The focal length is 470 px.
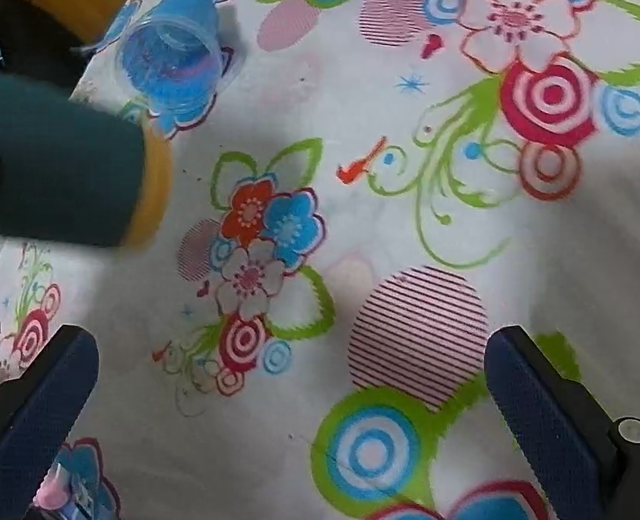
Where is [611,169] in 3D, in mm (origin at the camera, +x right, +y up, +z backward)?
(120, 32, -162)

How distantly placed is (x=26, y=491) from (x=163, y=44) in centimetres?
33.7

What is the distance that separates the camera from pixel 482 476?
152mm

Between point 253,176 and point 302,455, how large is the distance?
152 mm

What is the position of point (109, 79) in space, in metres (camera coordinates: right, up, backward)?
(-0.211, 0.176, -0.409)

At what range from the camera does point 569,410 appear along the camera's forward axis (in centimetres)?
7.9

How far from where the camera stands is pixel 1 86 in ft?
0.354

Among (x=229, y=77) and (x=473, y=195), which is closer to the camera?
(x=473, y=195)

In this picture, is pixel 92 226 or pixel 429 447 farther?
pixel 429 447

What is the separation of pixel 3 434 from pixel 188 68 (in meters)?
0.320

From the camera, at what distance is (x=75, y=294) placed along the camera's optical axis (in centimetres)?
30.9

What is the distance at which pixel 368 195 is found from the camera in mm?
217

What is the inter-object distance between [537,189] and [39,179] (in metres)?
0.182

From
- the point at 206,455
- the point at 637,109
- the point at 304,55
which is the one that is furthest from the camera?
the point at 304,55

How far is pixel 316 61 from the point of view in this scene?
26.6 centimetres

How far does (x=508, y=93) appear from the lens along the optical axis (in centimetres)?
19.6

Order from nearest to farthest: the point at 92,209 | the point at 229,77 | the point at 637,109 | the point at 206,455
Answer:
the point at 92,209 < the point at 637,109 < the point at 206,455 < the point at 229,77

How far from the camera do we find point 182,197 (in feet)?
0.928

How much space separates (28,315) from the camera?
0.334 m

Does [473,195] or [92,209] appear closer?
[92,209]

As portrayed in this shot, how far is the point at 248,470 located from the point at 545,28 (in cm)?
25.6

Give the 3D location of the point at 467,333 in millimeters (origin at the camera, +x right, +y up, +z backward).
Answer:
(57, -29, -174)

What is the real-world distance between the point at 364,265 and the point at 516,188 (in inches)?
2.91
